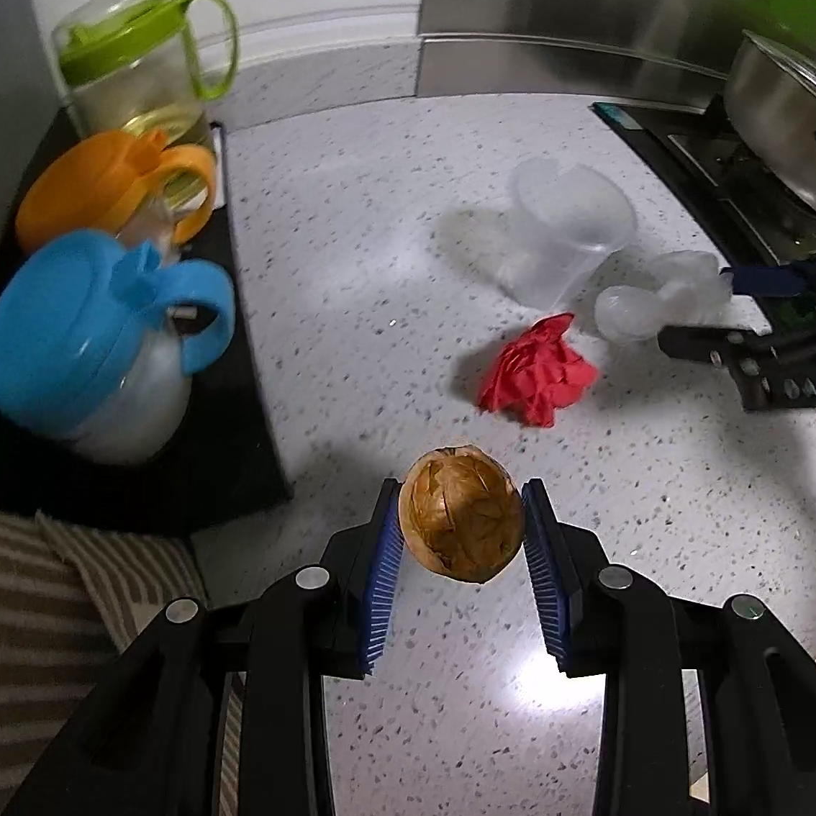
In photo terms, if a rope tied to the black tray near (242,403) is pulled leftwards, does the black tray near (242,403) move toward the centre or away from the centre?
away from the centre
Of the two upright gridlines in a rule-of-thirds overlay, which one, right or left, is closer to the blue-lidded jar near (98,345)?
left
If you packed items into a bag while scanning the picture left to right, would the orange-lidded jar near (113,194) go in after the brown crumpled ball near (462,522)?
no
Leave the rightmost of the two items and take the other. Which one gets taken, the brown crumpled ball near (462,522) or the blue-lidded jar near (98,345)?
the blue-lidded jar
